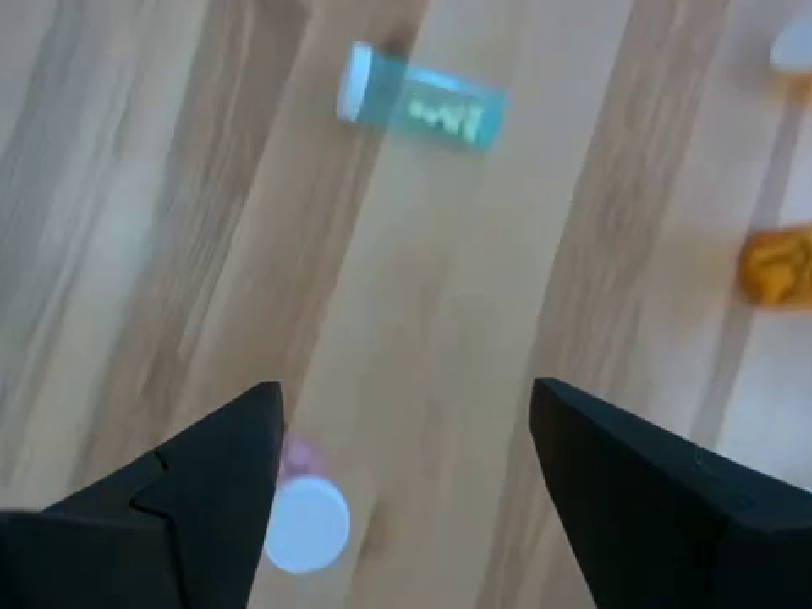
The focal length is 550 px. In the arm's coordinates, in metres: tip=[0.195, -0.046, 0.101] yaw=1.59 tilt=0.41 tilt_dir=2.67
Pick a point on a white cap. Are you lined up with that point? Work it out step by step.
White cap: pixel (307, 538)
Where the gripper would land: (326, 359)
Error right in the picture ≈ -0.015 m
Error up in the picture ≈ -0.047 m
Picture right, in the arm's axes = (cos(yaw), sin(yaw)) = (cos(1.59), sin(1.59)) = (-0.019, 1.000)
Picture up, in the arm's axes = (-sin(yaw), cos(yaw)) = (-1.000, -0.019)
Move = error right * picture right + error up * picture up = -0.015 * (-0.019, 1.000) + (-0.047) * (-1.000, -0.019) = (0.047, -0.014) m
Target = tip + move = (0.195, -0.046) + (0.047, -0.014) = (0.242, -0.060) m
Distance to move = sqrt(0.047^2 + (-0.014)^2) = 0.049 m
Lined up (within 0.02 m)? 0.049 >= 0.02, so no
